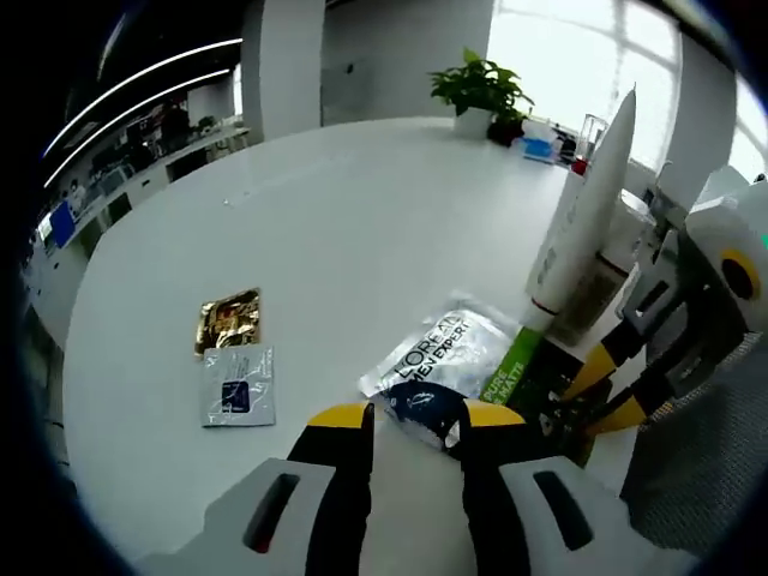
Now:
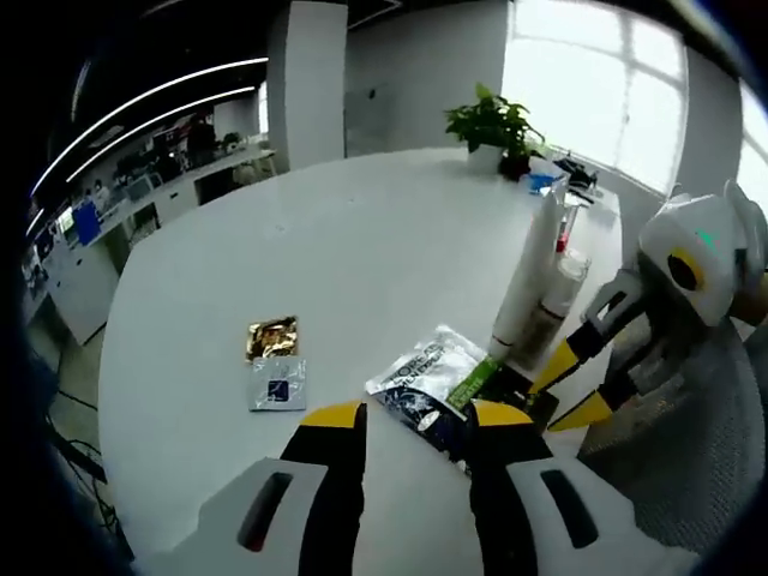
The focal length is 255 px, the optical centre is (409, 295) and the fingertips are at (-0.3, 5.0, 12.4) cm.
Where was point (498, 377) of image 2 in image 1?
[541, 358]
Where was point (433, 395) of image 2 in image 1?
[460, 391]
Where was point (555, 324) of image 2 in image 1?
[615, 283]
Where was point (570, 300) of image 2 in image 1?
[638, 252]
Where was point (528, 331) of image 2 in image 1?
[577, 295]
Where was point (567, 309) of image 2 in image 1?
[632, 263]
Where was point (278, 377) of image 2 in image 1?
[234, 376]
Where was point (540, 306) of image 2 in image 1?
[600, 259]
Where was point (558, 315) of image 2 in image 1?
[623, 269]
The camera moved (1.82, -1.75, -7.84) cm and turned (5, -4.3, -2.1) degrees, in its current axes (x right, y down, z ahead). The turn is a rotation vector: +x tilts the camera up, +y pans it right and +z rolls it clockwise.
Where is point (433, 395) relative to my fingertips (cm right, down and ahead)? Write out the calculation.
Same point in image 1: (460, 391)
Lens distortion: small
Corrected for the turn = (460, 391) rotated by (-5, 4.3, 2.1) degrees = (478, 422)
Parallax in x = 478 - 433 = 45 px
Pixels from centre = 478 - 409 = 69 px
Depth = (focal length · move right - pixels from centre · move ahead) / parallax = (255 · 1.82 - 69 · (-7.84)) / 45 = (464.1 - (-540.96)) / 45 = 1005.06 / 45 = 22.3 cm
Right of the camera ≈ 2.3 cm
Down from the camera ≈ 9.2 cm
From the fingertips = (right, down, depth) - fingertips = (2.3, 9.2, 22.3) - (-0.3, 5.0, 12.4) = (2.6, 4.2, 9.9) cm
Between the fingers? no
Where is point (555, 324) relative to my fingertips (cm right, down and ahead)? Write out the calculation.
Same point in image 1: (615, 283)
Lens distortion: too large to triangulate
Depth by eye ≈ 19.3 cm
Right of the camera ≈ 12.6 cm
Down from the camera ≈ 2.5 cm
From the fingertips = (right, down, depth) - fingertips = (12.6, 2.5, 19.3) - (-0.3, 5.0, 12.4) = (12.9, -2.5, 6.9) cm
Between the fingers? no
